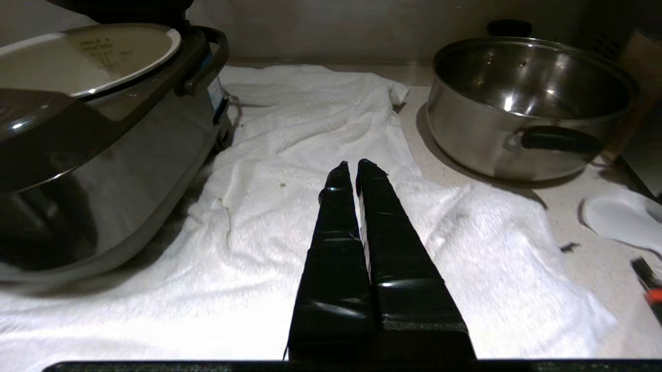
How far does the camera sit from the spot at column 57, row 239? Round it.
11 inches
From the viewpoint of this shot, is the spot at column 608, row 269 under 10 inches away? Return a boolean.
False
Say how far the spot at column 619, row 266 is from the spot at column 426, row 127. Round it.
12 inches
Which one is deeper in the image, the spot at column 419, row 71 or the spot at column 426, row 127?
The spot at column 419, row 71
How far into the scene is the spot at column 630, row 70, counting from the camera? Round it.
18 inches
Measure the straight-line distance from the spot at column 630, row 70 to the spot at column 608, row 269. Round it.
11 inches
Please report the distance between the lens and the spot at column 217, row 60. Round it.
16 inches
